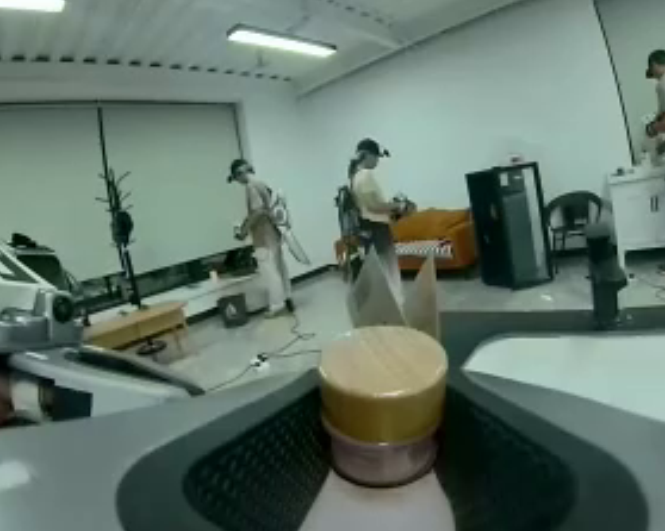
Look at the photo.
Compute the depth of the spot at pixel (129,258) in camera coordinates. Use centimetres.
329.4 centimetres.
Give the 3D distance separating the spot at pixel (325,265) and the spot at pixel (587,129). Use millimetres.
3835 millimetres.
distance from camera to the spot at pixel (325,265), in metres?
5.341 metres.
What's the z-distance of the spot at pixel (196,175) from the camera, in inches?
166.5 inches.
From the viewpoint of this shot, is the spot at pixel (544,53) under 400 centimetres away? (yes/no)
Yes.
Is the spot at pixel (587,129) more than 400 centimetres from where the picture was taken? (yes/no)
No.
